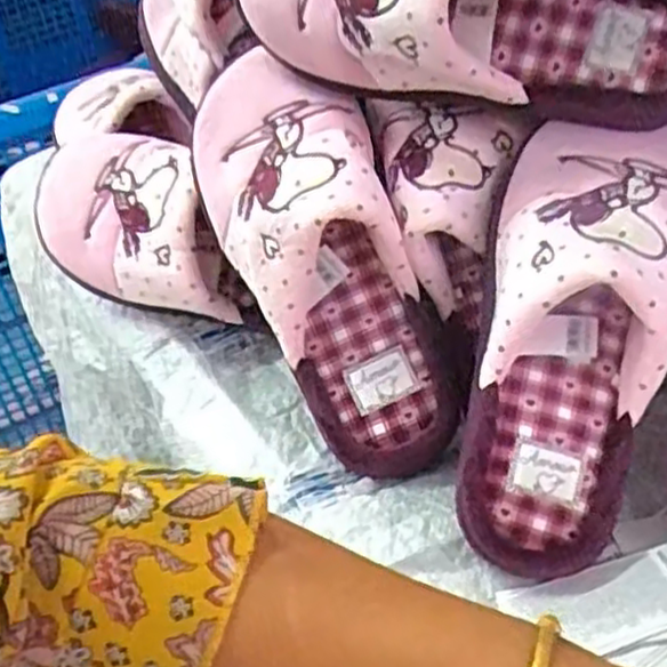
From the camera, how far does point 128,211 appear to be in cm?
51.7

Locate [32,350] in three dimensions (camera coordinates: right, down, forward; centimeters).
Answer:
(-33.1, 1.8, 93.3)

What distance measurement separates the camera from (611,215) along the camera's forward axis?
38.2 cm

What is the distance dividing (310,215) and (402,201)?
0.06 m

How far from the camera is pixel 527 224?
399 millimetres

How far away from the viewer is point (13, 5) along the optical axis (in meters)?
1.33

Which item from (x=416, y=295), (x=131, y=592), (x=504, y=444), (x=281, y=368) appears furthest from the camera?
(x=281, y=368)

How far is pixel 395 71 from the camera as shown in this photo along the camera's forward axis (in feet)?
1.36

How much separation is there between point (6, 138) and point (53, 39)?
739 mm

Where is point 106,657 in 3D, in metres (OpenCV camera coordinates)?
(-0.072, 0.103, 0.272)

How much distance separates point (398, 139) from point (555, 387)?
15.7 centimetres

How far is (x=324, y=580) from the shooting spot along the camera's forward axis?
27.6 cm

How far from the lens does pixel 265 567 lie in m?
0.27

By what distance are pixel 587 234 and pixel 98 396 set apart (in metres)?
0.41

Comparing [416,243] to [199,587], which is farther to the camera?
[416,243]

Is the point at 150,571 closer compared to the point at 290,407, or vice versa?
the point at 150,571

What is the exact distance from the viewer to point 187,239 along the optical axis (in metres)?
0.49

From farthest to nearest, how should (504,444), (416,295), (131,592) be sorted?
(416,295) > (504,444) > (131,592)

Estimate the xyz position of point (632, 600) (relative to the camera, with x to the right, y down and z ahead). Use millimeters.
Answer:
(134, 119, 379)

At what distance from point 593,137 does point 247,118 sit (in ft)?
0.59

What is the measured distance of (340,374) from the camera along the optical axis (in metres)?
0.45

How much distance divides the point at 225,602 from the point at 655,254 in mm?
236
